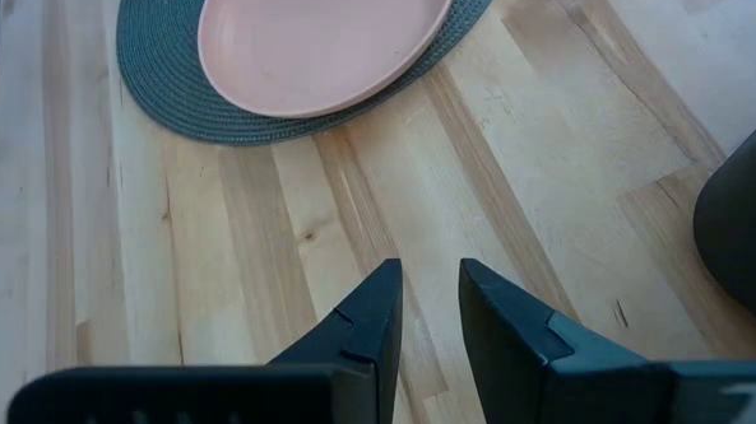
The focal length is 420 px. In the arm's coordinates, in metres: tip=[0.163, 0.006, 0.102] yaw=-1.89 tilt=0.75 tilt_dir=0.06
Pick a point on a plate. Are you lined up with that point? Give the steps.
Plate: at (306, 45)
Spot straight below the gripper: (494, 316)
Error right in the picture ≈ -0.117 m
Error up in the picture ≈ 0.188 m
Picture right, in the arm's axes = (cos(yaw), sin(yaw)) = (cos(-1.89), sin(-1.89)) = (-0.314, -0.949)
Picture up, in the arm's axes = (-sin(yaw), cos(yaw)) = (0.949, -0.314)
Move = error right * picture right + error up * picture up = -0.117 * (-0.314, -0.949) + 0.188 * (0.949, -0.314) = (0.215, 0.052) m
Target = tip + move = (0.163, 0.006) + (0.215, 0.052) = (0.378, 0.058) m
Length of the move = sqrt(0.215^2 + 0.052^2) = 0.221 m
Lined up (within 0.02 m)? 0.221 >= 0.02, so no
